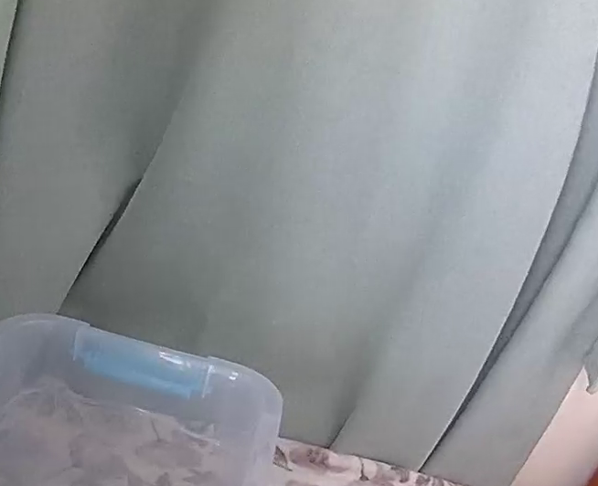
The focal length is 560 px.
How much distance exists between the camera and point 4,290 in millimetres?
427

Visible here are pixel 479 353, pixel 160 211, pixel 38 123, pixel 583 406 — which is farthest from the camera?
pixel 583 406

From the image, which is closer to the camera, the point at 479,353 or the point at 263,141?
the point at 263,141

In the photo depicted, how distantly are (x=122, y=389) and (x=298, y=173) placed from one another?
0.720 feet

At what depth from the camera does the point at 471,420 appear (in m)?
0.558

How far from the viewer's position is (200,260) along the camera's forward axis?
47.7 cm

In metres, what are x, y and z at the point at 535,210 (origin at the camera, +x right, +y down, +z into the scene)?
(0.208, -0.040, 0.467)

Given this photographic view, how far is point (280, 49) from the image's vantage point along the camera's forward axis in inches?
16.15

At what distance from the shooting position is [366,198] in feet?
1.559

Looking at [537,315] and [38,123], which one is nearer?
[38,123]

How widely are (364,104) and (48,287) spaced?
0.308 metres

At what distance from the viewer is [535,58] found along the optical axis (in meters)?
0.429

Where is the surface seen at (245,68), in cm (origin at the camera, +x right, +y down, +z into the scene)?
(-3.4, -13.3, 41.1)

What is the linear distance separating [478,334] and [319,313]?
0.153 metres

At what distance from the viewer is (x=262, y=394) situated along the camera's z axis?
36.6cm

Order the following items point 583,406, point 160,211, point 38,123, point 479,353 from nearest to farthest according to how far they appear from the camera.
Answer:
point 38,123 < point 160,211 < point 479,353 < point 583,406

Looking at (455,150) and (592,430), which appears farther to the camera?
(592,430)

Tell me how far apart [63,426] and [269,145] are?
13.40 inches

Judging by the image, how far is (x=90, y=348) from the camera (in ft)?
1.268

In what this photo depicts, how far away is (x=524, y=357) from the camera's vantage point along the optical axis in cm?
52.3

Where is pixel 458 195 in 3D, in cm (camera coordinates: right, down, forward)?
(13.7, -4.6, 47.2)

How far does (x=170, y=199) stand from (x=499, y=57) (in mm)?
302

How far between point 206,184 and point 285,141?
0.237 ft
